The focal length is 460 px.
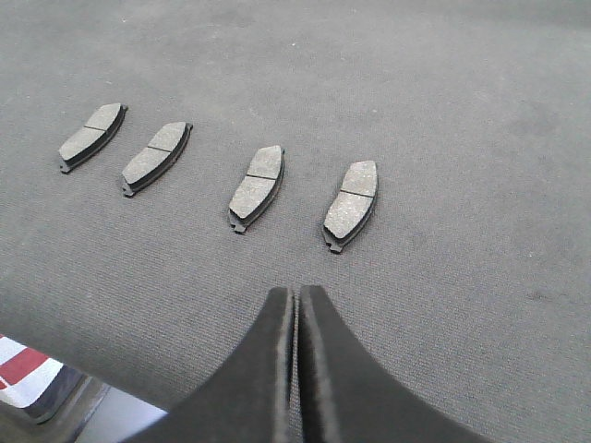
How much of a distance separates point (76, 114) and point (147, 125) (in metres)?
0.10

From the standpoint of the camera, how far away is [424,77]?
55.4 centimetres

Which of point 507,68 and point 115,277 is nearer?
point 115,277

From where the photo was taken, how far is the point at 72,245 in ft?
1.41

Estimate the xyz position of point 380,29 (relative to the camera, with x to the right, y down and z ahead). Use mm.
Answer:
(118, -245, 635)

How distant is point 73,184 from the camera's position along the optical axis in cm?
48.0

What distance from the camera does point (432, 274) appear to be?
377 mm

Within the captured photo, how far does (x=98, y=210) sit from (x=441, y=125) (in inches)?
14.36

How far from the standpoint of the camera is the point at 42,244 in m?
0.43

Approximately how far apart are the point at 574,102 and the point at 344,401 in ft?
1.78

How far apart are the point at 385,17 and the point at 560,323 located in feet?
1.56

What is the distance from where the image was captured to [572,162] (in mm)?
445

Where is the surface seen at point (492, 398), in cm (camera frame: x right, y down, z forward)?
(13.4, 13.0, 31.3)

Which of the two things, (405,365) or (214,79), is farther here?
(214,79)

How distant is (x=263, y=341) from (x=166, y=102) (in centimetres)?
51.4

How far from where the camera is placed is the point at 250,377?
3.07 inches

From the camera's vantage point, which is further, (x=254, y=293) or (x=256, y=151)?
(x=256, y=151)

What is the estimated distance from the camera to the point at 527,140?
1.541 feet

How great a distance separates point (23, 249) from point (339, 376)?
43.8cm

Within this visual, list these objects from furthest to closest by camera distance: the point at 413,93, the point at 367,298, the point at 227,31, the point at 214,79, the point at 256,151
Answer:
1. the point at 227,31
2. the point at 214,79
3. the point at 413,93
4. the point at 256,151
5. the point at 367,298

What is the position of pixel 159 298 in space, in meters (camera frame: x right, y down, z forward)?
(-0.113, 0.077, 0.384)

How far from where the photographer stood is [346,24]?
2.127ft

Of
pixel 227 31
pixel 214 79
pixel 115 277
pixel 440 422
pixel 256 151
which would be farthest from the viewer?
pixel 227 31
